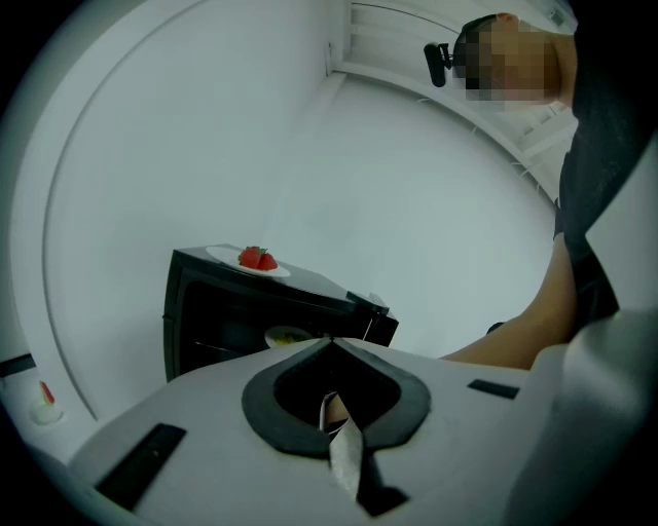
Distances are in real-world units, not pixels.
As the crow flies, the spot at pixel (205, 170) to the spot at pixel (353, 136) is 95.8 cm.
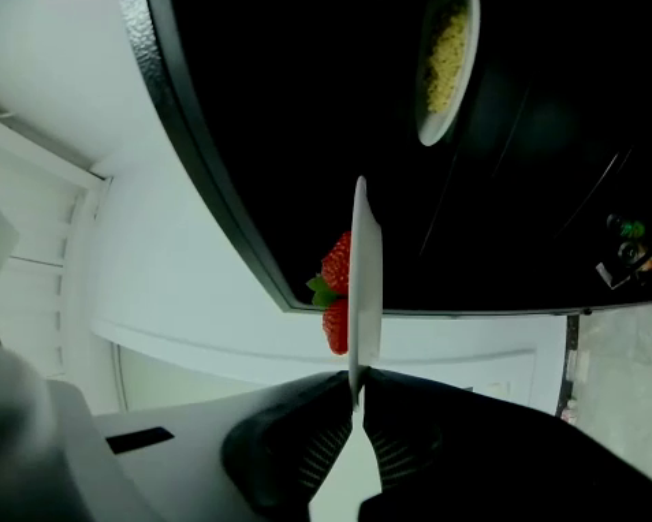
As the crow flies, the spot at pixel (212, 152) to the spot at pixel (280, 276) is 13.2 cm.
